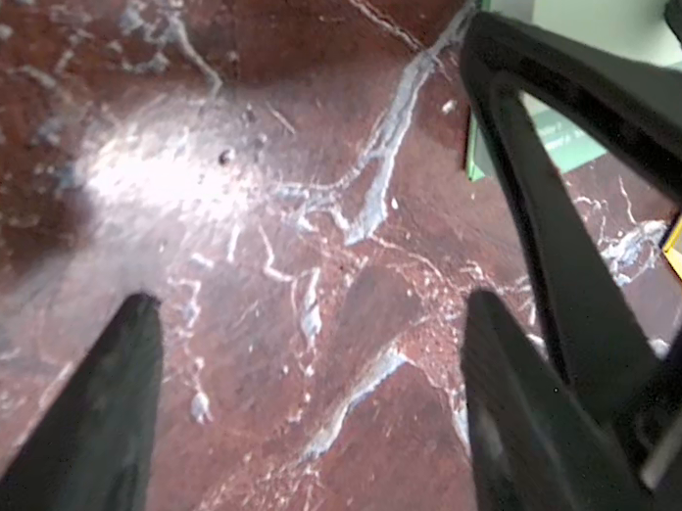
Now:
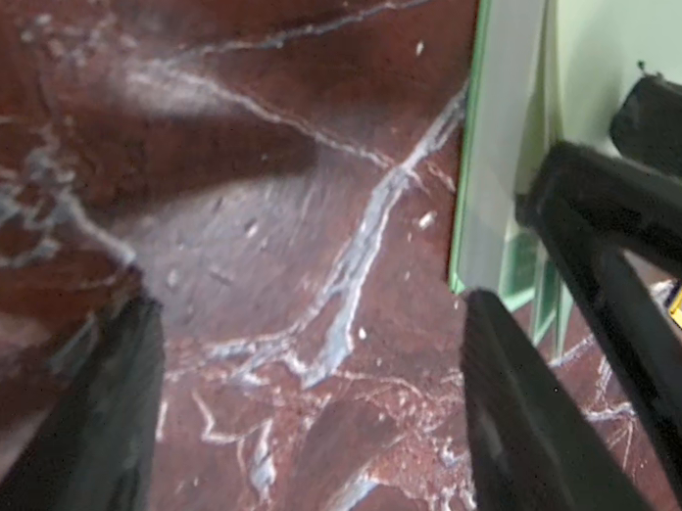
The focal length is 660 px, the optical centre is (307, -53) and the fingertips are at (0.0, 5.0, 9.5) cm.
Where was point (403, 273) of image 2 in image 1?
[429, 153]
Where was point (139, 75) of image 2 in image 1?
out of view
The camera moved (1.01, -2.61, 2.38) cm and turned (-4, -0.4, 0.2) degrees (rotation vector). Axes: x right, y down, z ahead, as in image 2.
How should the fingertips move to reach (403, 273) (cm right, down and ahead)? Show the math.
Same point in image 1: (429, 153)
Lens distortion: small
Corrected for the turn = (429, 153) rotated by (4, 0.4, -0.2) degrees = (432, 103)
Disparity in y = 103 - 273 = -170 px
Pixels from centre = 103 - (-53) = 156 px
Depth = (focal length · move down - pixels from centre · move ahead) / disparity = (660 · (-2.61) - 156 · 2.38) / (-170) = (-1722.6 - 371.28) / (-170) = -2093.88 / (-170) = 12.3 cm
Right of the camera ≈ 1.8 cm
Down from the camera ≈ 5.7 cm
From the fingertips = (right, down, depth) - fingertips = (1.8, 5.7, 12.3) - (0.0, 5.0, 9.5) = (1.8, 0.7, 2.8) cm
Is that point where the fingertips would close? no
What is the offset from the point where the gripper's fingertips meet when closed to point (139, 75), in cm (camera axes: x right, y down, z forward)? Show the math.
Same point in image 1: out of view, so can't triangulate
Depth by eye ≈ 8.5 cm
Right of the camera = (x - centre x) · depth / focal length = (139 - 307) · 8.5 / 660 = -2.2 cm
Down from the camera = (y - centre y) · depth / focal length = (75 - (-53)) · 8.5 / 660 = 1.6 cm
From the fingertips = (right, down, depth) - fingertips = (-2.2, 1.6, 8.5) - (0.0, 5.0, 9.5) = (-2.2, -3.4, -1.0) cm
Is that point where the fingertips would close? no
